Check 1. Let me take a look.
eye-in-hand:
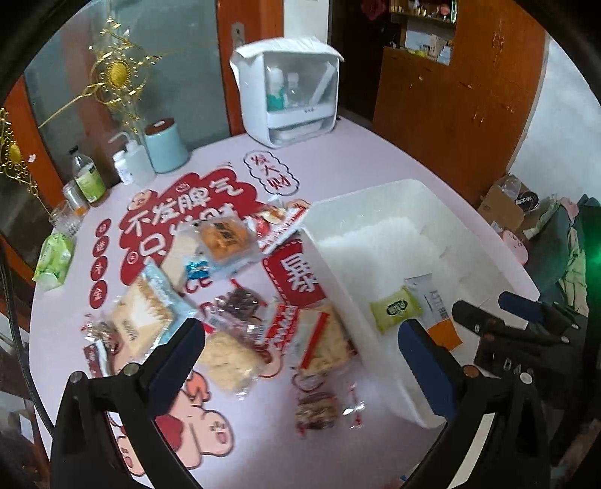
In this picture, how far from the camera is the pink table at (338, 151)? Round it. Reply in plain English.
Roughly 60 centimetres from the viewpoint.
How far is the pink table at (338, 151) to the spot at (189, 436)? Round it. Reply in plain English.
That's roughly 70 centimetres.
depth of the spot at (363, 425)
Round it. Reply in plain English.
Depth: 23 centimetres.
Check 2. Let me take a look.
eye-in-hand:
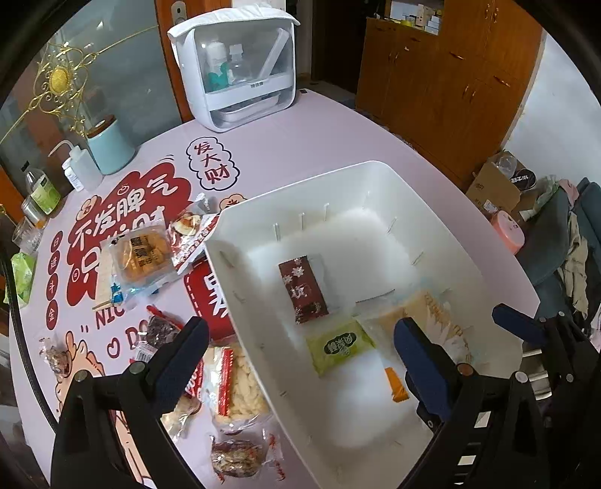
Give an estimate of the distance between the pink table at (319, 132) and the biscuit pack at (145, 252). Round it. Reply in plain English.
They're about 44 centimetres apart.
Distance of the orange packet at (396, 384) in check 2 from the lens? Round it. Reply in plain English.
About 22 centimetres from the camera.
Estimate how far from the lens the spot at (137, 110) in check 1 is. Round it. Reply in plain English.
Depth: 45 centimetres.
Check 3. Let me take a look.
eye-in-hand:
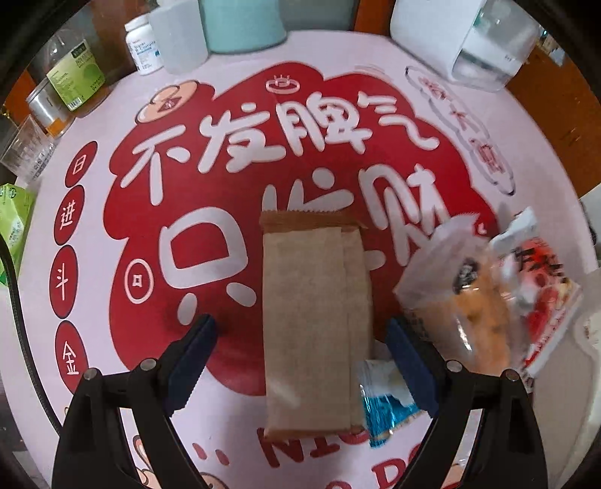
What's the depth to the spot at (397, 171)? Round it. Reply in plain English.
Roughly 16 centimetres.
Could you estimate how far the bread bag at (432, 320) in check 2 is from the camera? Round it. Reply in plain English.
I'd say 22 centimetres.
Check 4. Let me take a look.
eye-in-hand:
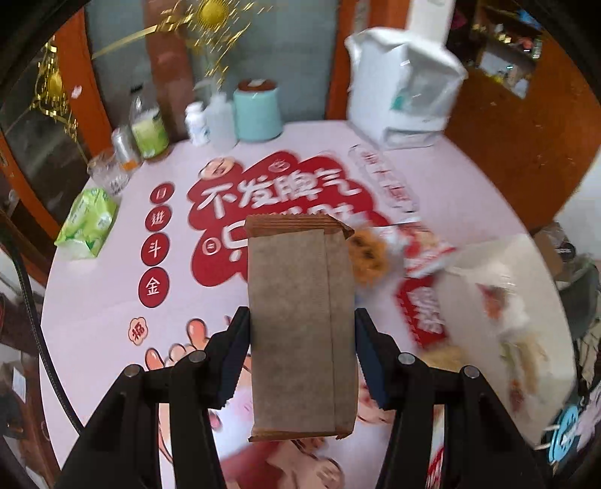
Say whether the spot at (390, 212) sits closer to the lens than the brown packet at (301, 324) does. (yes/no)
No.
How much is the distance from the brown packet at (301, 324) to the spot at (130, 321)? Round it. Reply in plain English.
Around 29 centimetres, point to point.
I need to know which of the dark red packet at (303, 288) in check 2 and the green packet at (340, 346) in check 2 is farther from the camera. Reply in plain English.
The more distant is the dark red packet.
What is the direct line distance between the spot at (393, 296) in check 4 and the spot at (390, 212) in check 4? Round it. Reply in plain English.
It comes to 16 centimetres.
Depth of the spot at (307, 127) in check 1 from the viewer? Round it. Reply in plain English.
Roughly 59 centimetres.
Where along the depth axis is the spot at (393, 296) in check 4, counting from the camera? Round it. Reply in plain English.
That's 30 centimetres.
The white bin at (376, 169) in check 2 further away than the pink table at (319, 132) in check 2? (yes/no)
No.
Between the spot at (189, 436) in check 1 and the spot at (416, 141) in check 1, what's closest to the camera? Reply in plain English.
The nearer one is the spot at (189, 436) in check 1.
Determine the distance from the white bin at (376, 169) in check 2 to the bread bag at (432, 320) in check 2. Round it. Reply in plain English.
~21 centimetres
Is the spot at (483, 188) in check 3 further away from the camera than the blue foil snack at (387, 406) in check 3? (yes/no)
Yes.
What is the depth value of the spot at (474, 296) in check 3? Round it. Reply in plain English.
It's about 8 centimetres away.
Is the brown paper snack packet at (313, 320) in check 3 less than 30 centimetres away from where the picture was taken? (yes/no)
Yes.
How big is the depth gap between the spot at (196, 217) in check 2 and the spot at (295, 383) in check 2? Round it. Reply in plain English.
Roughly 4 centimetres.
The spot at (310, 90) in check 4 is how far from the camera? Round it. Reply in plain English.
The depth is 52 centimetres.
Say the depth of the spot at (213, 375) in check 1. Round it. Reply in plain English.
Around 24 centimetres.
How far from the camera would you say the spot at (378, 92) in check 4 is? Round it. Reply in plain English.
That's 39 centimetres.
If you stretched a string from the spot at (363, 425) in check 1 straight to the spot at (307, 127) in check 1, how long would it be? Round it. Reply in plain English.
They're about 69 centimetres apart.
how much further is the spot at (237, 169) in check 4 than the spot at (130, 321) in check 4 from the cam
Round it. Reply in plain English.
That's about 18 centimetres.
